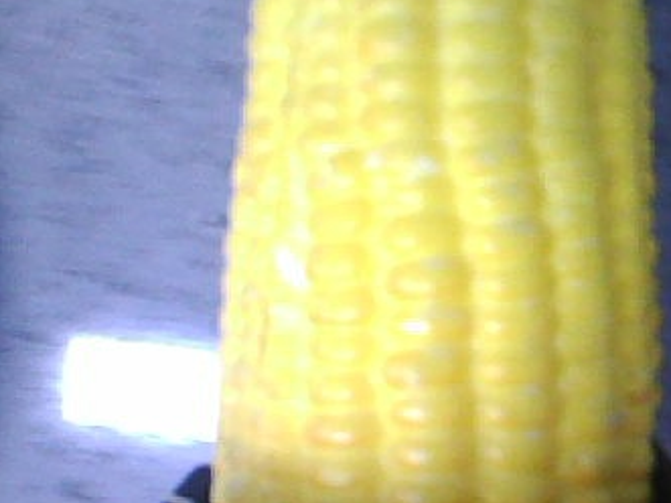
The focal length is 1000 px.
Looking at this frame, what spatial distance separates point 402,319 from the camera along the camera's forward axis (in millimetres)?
81

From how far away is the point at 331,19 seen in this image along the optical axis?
90 millimetres

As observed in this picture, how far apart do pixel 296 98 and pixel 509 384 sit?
0.032m

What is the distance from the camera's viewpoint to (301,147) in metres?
0.089

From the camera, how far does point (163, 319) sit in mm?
179

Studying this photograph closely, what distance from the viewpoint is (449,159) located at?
84mm

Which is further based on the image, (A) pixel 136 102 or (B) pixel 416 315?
(A) pixel 136 102

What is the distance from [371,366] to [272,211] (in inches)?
0.68

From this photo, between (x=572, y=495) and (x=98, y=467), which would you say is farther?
(x=98, y=467)

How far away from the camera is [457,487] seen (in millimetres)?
79

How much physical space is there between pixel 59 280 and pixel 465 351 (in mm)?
118

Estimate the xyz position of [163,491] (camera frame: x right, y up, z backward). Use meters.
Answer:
(-0.031, -0.043, -0.181)

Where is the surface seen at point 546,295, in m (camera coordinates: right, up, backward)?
(0.018, -0.004, -0.083)

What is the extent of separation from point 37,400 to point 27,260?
25 millimetres

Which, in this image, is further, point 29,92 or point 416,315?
point 29,92

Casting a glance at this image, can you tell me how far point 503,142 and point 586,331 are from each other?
18 millimetres

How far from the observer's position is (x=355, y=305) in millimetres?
83

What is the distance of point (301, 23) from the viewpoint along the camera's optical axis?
0.303 feet

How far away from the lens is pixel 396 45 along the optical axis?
0.086 metres

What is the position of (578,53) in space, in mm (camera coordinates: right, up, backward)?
(21, 17, -87)
